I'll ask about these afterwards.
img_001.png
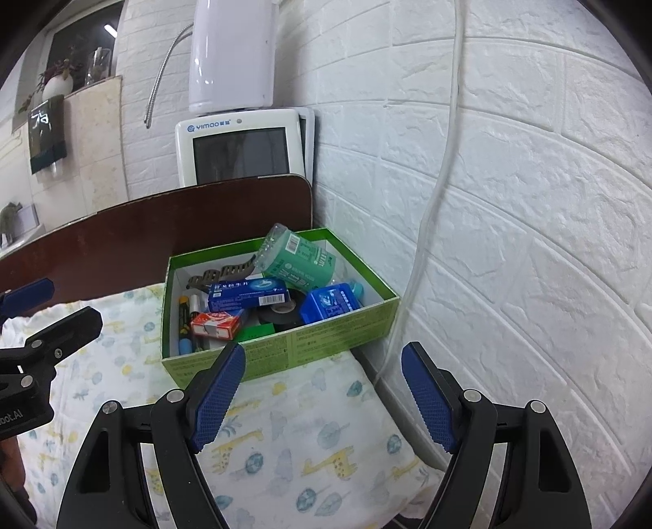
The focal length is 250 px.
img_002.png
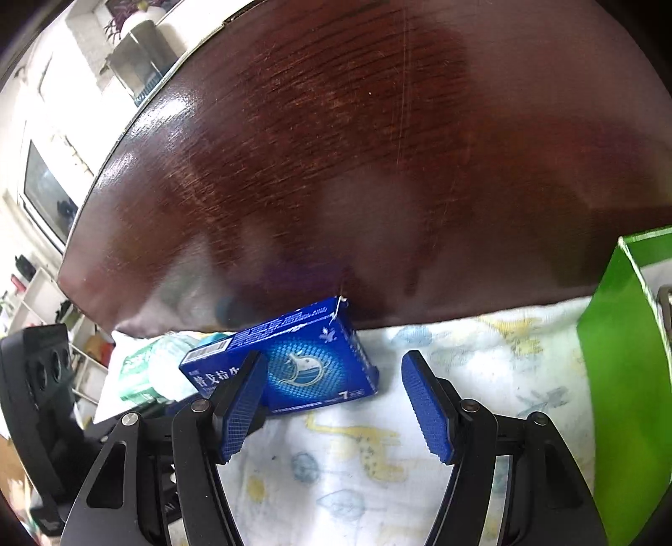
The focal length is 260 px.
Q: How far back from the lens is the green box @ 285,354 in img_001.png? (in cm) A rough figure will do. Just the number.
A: 26
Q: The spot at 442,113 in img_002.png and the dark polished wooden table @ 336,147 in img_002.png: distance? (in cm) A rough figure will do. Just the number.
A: 3
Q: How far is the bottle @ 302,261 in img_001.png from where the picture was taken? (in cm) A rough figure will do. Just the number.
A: 31
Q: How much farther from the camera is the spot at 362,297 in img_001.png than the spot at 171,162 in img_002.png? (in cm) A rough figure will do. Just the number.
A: 30
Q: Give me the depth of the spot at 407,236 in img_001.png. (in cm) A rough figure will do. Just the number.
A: 27
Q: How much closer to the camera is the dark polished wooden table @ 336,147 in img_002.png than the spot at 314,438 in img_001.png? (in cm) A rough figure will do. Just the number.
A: 14
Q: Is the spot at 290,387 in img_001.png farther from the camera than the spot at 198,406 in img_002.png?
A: yes
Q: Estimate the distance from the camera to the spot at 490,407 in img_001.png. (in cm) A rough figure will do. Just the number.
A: 6
